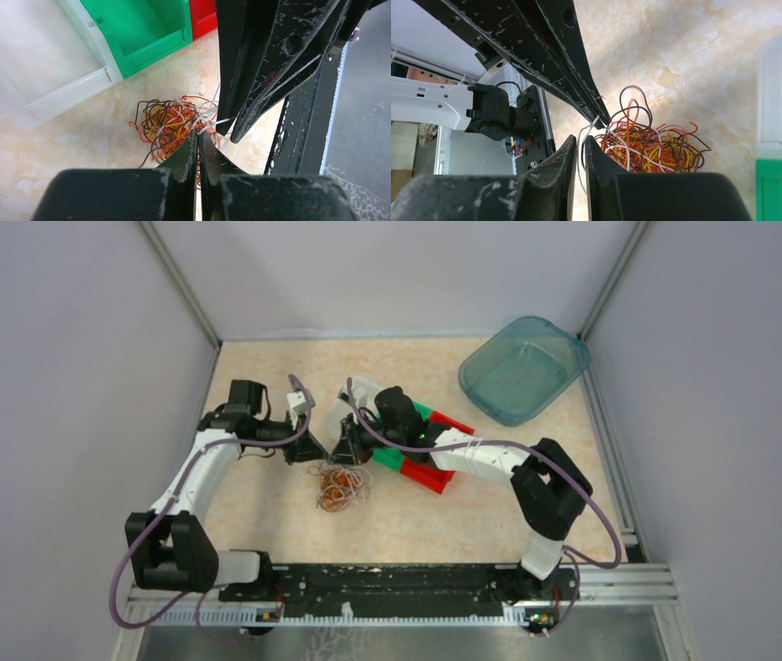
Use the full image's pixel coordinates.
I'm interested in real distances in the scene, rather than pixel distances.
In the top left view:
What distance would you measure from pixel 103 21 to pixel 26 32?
124mm

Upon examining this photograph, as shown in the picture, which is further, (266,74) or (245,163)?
(245,163)

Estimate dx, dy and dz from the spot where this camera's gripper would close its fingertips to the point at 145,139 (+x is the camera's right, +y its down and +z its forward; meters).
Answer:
(-0.078, 0.024, 0.142)

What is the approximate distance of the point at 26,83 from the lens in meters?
0.246

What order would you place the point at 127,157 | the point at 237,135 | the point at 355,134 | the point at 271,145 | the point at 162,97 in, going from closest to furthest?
the point at 237,135 → the point at 127,157 → the point at 162,97 → the point at 271,145 → the point at 355,134

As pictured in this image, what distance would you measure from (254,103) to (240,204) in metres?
0.089

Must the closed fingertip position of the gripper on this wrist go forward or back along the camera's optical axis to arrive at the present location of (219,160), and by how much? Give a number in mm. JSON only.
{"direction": "back", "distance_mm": 60}

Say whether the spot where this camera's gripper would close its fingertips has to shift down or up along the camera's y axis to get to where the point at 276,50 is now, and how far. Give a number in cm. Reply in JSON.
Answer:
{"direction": "up", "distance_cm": 4.8}

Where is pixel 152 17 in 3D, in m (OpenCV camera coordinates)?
(-0.075, -0.151, 0.320)

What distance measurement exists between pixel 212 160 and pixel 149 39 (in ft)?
0.897

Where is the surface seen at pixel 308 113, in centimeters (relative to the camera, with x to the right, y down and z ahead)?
(22.9, 0.5, 41.5)

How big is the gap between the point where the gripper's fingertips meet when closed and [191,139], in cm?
2.4

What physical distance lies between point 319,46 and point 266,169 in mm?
290

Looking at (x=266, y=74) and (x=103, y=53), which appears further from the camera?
(x=103, y=53)

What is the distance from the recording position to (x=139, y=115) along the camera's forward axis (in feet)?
0.963

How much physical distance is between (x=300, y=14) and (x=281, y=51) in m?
0.018

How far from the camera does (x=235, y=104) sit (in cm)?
13.0

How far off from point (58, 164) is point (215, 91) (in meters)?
0.249

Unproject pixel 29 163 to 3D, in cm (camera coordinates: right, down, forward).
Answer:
(-20.5, 6.4, 23.8)

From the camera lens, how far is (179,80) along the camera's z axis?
1.067 ft

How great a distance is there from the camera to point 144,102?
0.299 metres

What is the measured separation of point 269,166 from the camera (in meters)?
0.363

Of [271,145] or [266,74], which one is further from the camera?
[271,145]

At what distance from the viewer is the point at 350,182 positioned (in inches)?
16.69

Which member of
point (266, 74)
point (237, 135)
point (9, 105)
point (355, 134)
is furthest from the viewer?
point (355, 134)

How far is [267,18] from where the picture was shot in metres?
0.095

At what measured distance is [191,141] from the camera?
12.0 cm
